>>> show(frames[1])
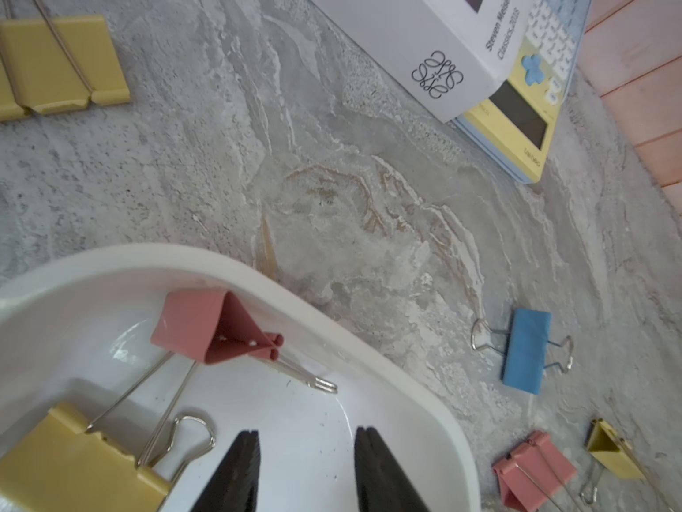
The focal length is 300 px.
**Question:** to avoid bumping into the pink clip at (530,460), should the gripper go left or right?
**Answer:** left

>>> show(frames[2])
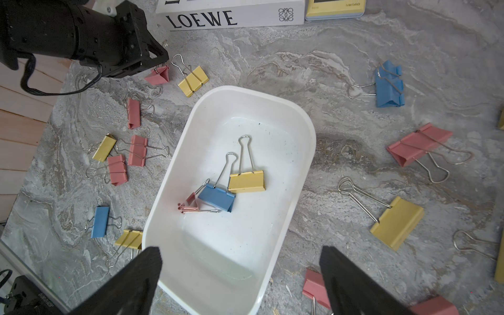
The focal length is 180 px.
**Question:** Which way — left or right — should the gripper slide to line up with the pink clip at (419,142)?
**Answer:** right

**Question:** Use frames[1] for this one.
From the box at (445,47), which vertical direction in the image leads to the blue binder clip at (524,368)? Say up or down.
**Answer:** down

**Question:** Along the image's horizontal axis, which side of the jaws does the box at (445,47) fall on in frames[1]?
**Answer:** right

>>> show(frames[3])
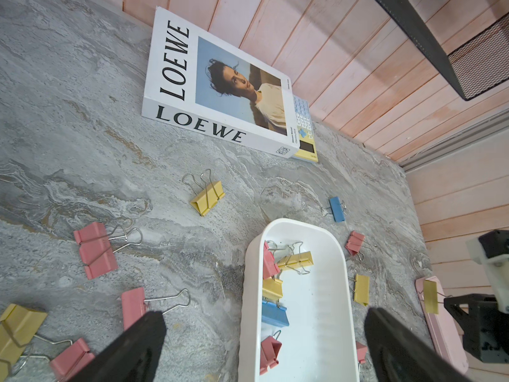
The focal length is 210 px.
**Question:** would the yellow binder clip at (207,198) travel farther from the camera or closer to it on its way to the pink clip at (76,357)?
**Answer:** closer

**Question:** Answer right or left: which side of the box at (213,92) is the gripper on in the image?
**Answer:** right

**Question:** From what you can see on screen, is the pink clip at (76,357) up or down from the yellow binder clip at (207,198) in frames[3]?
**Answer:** down

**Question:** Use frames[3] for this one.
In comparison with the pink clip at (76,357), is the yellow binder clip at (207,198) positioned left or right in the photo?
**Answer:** right

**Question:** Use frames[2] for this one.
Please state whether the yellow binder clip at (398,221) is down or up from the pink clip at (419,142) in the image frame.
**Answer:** down

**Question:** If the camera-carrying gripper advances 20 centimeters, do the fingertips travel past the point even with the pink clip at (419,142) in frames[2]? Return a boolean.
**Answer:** true

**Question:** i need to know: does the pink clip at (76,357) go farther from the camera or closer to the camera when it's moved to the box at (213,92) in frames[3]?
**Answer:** farther

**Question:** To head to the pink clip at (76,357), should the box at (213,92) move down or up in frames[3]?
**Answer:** down

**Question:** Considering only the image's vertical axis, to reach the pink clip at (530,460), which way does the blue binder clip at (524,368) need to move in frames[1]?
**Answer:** down

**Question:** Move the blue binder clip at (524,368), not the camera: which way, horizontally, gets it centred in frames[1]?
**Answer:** left

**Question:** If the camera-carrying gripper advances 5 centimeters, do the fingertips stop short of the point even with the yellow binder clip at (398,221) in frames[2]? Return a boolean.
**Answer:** true

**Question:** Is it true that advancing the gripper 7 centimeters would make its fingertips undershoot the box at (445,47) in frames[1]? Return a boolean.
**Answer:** true

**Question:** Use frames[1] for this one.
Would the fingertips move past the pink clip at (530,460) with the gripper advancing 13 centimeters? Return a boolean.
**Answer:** true

